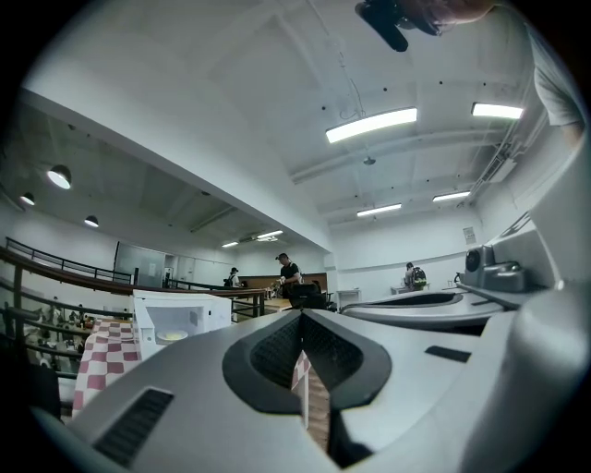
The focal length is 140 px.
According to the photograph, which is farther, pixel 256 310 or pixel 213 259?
pixel 213 259

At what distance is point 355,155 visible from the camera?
2482 millimetres

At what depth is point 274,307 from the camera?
6.719ft

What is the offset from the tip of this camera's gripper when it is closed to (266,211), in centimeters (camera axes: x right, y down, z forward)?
(-51.6, -54.3, 210.5)

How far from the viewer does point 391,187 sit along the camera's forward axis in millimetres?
3401

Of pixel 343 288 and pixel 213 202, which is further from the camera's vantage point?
pixel 343 288

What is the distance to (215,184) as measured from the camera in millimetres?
1437

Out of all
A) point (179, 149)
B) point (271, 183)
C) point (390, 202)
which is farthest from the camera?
point (390, 202)

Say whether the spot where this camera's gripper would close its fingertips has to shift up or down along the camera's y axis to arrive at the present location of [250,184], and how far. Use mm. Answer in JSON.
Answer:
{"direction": "up", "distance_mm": 917}

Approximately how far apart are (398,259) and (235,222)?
6144mm

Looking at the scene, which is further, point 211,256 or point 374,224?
point 211,256

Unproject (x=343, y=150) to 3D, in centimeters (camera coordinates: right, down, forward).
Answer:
(96.8, -190.6, 254.1)

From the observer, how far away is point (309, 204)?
3.898 m

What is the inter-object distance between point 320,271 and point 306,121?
4.705 meters

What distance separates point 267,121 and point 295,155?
0.925m

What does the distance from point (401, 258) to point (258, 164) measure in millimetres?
4966

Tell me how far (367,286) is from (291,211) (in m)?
3.745

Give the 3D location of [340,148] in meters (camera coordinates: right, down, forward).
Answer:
(0.880, -1.922, 2.511)

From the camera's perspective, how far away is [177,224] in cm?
494.0

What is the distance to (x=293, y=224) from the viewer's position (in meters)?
2.913

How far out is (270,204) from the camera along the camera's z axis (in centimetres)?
232.9

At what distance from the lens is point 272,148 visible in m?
2.529

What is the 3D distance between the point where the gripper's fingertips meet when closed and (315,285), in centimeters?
167.6

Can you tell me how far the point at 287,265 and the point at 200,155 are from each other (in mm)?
2602

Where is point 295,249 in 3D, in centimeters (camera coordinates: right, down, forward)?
(-7.0, 37.4, 587.0)

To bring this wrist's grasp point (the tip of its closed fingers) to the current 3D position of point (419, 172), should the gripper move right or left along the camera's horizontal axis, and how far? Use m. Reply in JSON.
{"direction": "right", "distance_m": 3.106}

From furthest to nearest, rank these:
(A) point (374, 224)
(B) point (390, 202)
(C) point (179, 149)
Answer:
(A) point (374, 224)
(B) point (390, 202)
(C) point (179, 149)
